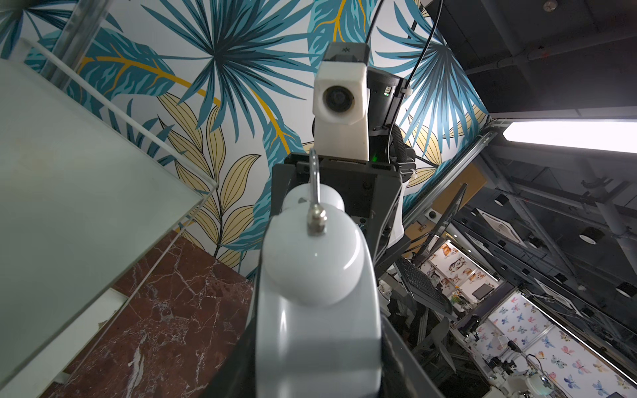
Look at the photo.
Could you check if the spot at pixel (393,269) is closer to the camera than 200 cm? Yes.
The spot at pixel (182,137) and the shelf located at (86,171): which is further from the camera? The spot at pixel (182,137).
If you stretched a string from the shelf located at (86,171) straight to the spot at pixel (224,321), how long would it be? About 51.9 cm.
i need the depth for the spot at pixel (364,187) About 18.6 cm.
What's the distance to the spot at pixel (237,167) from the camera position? About 69.7 cm.
